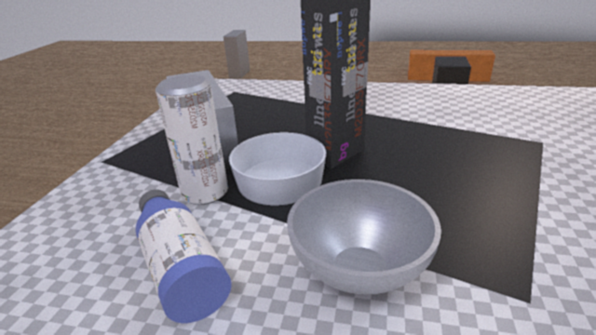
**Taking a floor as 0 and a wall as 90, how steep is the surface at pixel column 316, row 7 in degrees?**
approximately 90°

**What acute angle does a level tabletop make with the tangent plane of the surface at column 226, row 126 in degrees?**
approximately 90°

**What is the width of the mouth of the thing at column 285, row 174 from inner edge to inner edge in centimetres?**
approximately 11 cm

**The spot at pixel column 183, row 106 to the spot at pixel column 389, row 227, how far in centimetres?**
approximately 22 cm

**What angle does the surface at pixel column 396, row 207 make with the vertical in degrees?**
approximately 23°

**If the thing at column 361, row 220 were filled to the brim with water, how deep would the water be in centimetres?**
approximately 5 cm

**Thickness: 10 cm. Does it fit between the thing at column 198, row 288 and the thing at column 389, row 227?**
no

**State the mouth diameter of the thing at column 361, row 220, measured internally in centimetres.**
approximately 11 cm

